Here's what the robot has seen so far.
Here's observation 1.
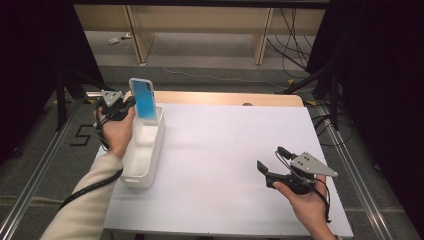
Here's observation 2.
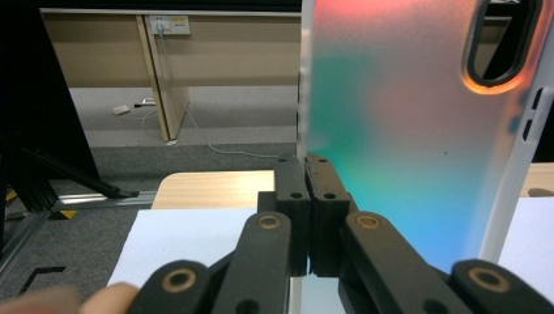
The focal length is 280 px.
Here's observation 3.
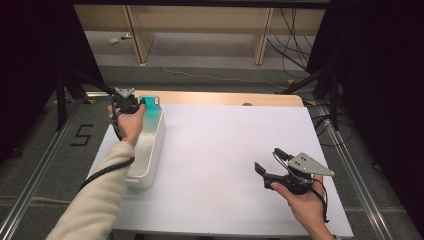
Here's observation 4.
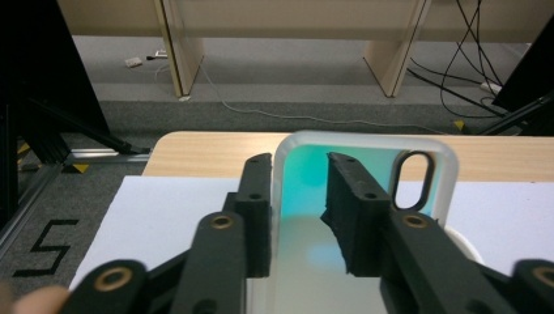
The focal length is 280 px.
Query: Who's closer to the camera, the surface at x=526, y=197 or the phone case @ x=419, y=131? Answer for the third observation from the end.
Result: Comparing the surface at x=526, y=197 and the phone case @ x=419, y=131, the smaller distance from the camera belongs to the phone case @ x=419, y=131.
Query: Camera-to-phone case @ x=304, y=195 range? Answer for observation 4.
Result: The range from the camera to the phone case @ x=304, y=195 is 10.3 centimeters.
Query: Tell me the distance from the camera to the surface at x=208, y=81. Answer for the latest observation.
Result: The surface at x=208, y=81 appears at a camera distance of 180.5 centimeters.
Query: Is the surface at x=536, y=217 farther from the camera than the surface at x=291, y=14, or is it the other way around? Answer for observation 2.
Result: Between the surface at x=536, y=217 and the surface at x=291, y=14, the one lying at greater depth is the surface at x=291, y=14.
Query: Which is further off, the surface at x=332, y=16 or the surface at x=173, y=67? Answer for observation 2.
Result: Seen from the camera, of the surface at x=332, y=16 and the surface at x=173, y=67 the further one is the surface at x=173, y=67.
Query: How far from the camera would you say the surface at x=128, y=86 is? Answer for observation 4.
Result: The surface at x=128, y=86 has a depth from the camera of 171.1 centimeters.
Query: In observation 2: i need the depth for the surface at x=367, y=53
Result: The photo places the surface at x=367, y=53 at a depth of 11.7 centimeters.
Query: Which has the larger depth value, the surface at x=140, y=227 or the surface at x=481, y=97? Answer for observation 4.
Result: Between the surface at x=140, y=227 and the surface at x=481, y=97, the greater distance from the camera belongs to the surface at x=481, y=97.
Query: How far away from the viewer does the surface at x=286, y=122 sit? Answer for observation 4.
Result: The camera is separated from the surface at x=286, y=122 by 151.1 centimeters.
